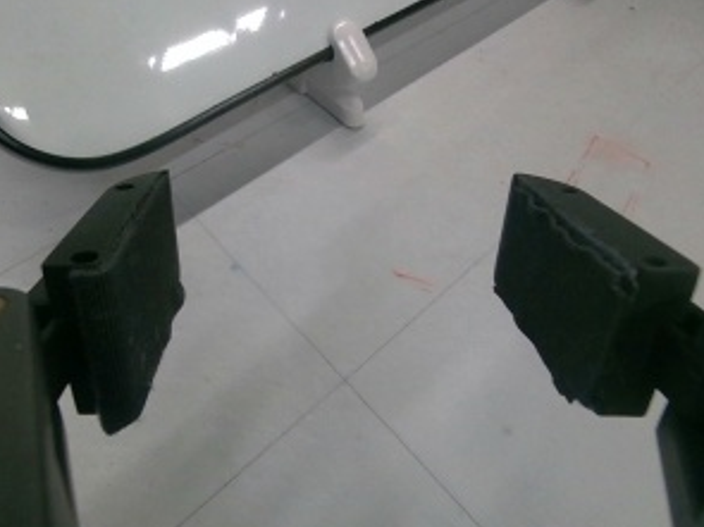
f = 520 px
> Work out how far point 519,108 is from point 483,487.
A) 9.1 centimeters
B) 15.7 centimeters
B
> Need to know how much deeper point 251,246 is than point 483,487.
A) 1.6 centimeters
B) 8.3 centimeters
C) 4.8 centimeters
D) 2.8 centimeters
D
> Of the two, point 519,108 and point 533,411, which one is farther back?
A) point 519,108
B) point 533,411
A
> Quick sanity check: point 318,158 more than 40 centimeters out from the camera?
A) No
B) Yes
A
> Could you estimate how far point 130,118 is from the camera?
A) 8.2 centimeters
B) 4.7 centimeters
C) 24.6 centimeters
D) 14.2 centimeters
D
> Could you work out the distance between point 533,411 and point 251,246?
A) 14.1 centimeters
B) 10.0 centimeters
B
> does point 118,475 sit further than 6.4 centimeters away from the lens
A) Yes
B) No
A
